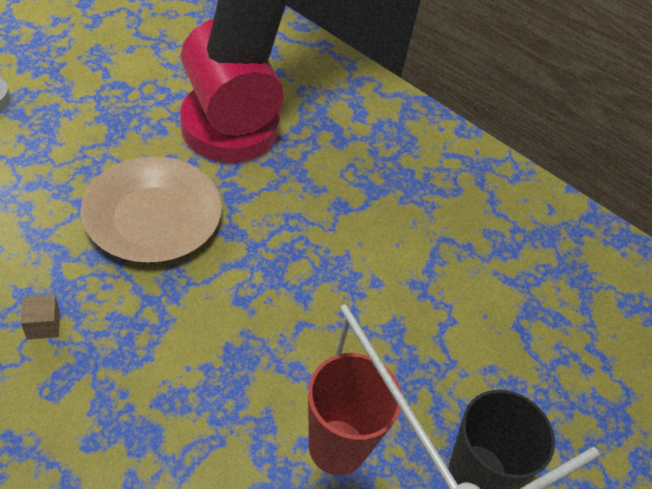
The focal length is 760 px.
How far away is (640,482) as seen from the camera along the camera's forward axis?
2.603 feet

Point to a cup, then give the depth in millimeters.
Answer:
[347,410], 620 millimeters

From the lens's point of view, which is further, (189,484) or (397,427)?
(397,427)

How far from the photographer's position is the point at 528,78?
6.274 feet

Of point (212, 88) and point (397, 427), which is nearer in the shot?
point (397, 427)

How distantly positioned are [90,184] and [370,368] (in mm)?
501

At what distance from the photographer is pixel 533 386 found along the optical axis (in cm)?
84.7

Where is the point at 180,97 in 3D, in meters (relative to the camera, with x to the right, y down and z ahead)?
(-0.205, -0.208, 1.063)

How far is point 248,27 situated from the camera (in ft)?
2.85

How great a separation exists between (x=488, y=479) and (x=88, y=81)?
2.471ft

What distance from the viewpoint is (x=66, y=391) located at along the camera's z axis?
0.77 metres

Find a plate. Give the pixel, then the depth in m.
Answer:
(150, 209), 0.929 m

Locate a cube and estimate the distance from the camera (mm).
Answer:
(40, 316), 786 mm

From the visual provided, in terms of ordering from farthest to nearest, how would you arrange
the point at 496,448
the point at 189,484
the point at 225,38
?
the point at 225,38 > the point at 496,448 > the point at 189,484

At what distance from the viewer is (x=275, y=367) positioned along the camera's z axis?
82.2 centimetres

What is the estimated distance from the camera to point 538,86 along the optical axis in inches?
75.04

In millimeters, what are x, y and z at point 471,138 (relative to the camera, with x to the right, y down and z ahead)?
(206, -151, 1083)

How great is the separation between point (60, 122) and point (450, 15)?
4.092 ft

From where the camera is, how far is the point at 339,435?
1.729ft

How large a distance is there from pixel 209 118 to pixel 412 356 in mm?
378
